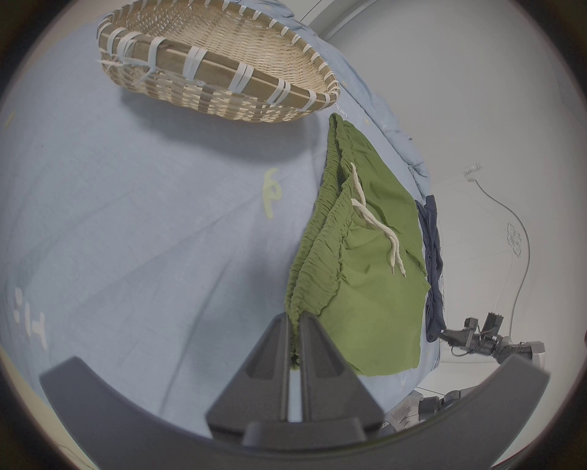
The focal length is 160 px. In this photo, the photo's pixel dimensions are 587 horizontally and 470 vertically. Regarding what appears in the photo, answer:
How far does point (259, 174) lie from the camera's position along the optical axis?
0.140 m

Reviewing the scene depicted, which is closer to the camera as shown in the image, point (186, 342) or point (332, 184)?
point (186, 342)

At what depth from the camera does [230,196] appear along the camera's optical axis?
12.0 centimetres

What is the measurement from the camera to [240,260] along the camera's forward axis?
11.4cm

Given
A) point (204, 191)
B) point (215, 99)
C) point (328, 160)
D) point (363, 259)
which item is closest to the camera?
point (215, 99)

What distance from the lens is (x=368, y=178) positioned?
0.707ft

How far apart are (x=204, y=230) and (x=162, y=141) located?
3.28 inches

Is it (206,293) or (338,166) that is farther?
(338,166)

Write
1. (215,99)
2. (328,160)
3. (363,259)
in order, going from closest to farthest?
(215,99), (363,259), (328,160)

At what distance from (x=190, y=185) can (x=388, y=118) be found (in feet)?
2.647

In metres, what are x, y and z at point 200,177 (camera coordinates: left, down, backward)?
(0.071, -0.044, -0.107)

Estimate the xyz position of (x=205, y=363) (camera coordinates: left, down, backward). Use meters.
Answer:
(0.059, 0.087, -0.080)

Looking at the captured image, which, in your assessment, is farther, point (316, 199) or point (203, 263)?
point (316, 199)

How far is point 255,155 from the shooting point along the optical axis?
0.142 metres

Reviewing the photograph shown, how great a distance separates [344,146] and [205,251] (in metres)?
0.223

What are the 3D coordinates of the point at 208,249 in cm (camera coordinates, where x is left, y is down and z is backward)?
(5.9, 1.0, -10.2)

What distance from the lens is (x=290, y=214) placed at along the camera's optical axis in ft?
0.499

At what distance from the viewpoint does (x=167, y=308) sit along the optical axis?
77 millimetres

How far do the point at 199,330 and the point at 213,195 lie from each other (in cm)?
9.6

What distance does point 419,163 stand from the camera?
0.712m

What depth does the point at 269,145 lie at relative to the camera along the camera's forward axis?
15.6 centimetres

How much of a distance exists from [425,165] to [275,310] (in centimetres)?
111.5

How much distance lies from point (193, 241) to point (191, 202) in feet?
0.093
